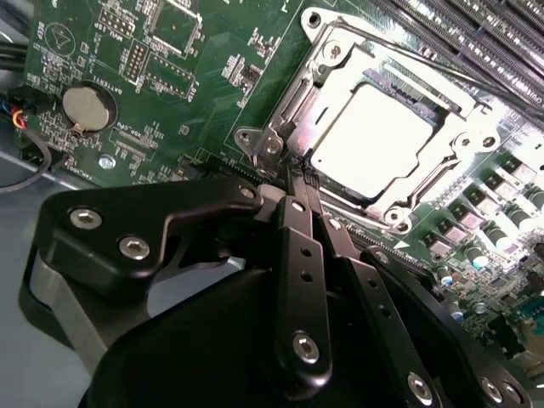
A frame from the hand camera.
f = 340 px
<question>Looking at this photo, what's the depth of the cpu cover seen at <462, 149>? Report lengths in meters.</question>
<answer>Approximately 0.146 m.</answer>
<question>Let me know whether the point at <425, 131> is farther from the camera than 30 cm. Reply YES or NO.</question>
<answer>NO.</answer>
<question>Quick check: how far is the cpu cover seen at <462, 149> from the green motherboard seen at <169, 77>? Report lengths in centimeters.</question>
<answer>Approximately 13.0 cm.</answer>
